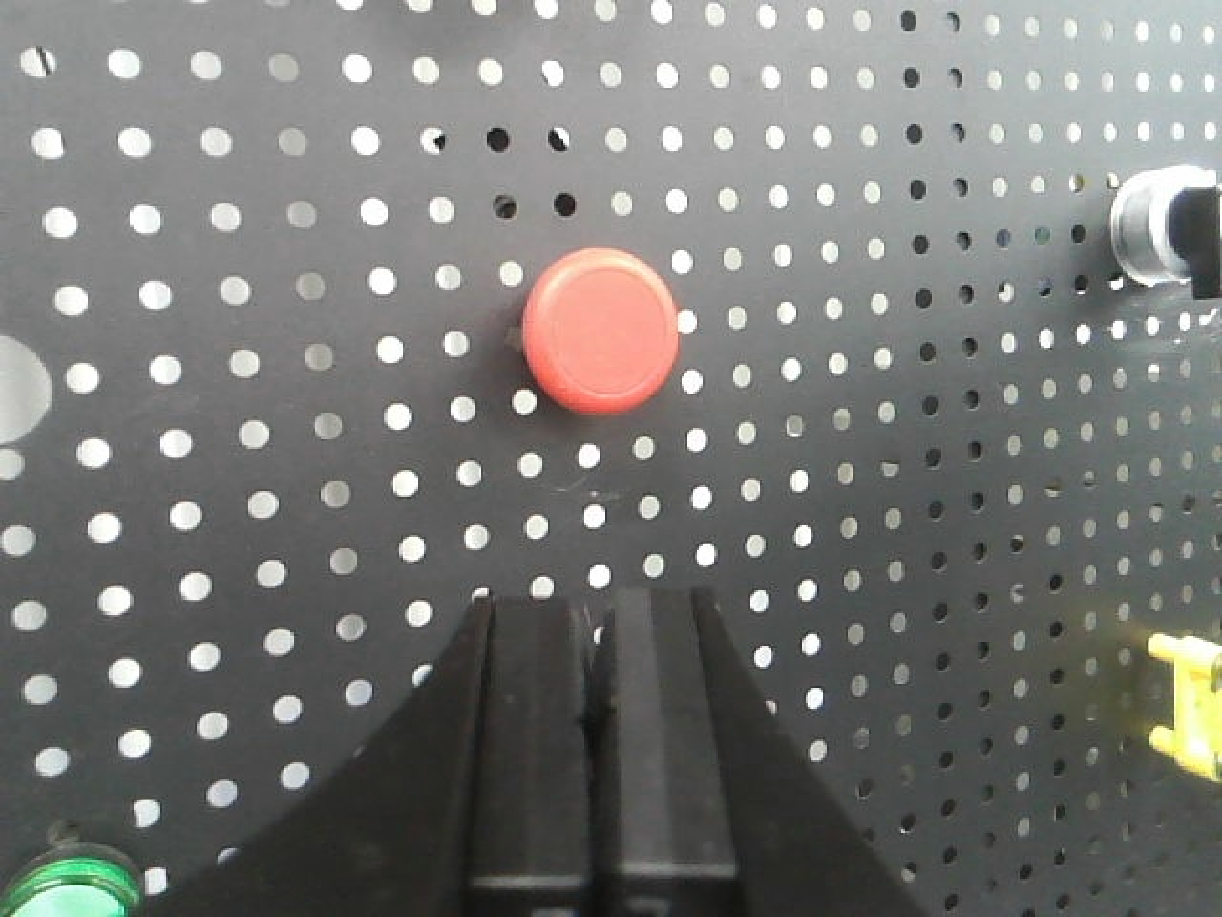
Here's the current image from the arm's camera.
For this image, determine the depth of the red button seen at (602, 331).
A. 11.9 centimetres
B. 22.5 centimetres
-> B
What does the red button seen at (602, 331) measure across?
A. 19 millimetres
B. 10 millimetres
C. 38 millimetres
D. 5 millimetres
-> C
